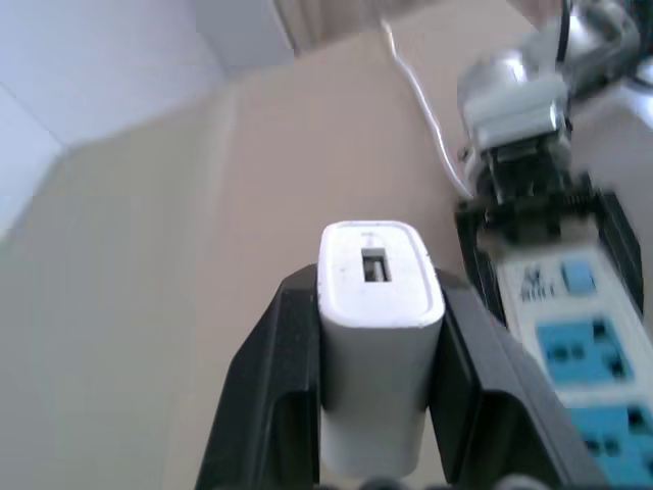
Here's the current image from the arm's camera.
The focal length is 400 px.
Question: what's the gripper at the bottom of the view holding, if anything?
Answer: it's holding a white charger with a usb port on its end.

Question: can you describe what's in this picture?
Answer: a white usb charger is between two black gripper fingers, above a plain beige surface. on the right there's a white power strip with blue sockets, with another silver and black robot gripper around its end. a white cable runs across the surface near the top, and the background is a bit blurry.

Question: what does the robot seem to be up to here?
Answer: it looks like it's about to plug a charger into a power strip, or has just unplugged it.

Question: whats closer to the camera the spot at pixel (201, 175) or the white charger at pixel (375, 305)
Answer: The white charger at pixel (375, 305)

